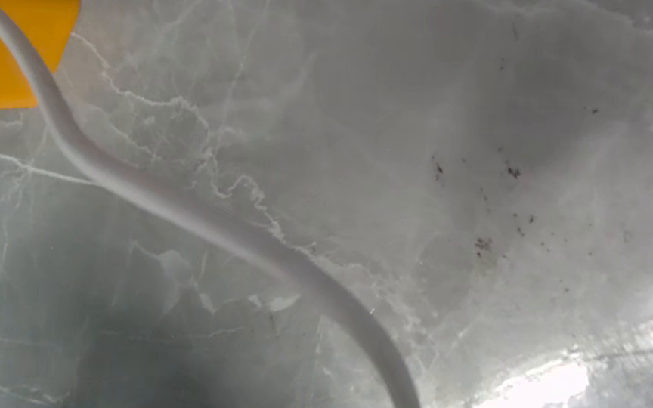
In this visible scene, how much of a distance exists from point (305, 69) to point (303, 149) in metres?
0.022

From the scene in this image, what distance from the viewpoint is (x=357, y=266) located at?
0.160 metres

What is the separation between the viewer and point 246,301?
7.05 inches

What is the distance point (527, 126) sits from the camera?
132 millimetres

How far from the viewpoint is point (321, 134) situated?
15.6 centimetres

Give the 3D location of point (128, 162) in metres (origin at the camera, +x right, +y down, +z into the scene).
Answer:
(-0.065, -0.013, 0.185)

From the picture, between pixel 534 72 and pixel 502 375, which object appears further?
pixel 502 375

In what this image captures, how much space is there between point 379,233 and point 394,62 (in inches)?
1.87

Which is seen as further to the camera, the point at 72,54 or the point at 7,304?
the point at 7,304

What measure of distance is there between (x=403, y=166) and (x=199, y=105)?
69 millimetres

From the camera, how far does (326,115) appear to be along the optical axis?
154 millimetres

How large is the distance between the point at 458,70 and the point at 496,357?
0.080 m

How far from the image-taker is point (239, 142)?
167 mm

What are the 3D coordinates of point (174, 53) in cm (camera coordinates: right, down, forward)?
(-4.6, -4.4, 16.9)

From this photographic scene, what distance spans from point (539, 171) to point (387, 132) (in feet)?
0.145

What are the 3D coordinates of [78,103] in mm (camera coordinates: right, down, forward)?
(-82, -32, 187)

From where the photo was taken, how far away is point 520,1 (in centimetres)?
12.7

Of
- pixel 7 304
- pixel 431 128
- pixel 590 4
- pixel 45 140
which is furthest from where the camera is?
pixel 7 304

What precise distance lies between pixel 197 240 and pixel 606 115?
13.3 cm

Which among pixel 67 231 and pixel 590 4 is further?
pixel 67 231

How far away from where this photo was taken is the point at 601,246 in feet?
0.428

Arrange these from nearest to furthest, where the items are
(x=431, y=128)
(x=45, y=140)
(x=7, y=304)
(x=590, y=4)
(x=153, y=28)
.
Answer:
(x=590, y=4)
(x=431, y=128)
(x=153, y=28)
(x=45, y=140)
(x=7, y=304)

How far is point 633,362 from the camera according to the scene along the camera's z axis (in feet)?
0.437
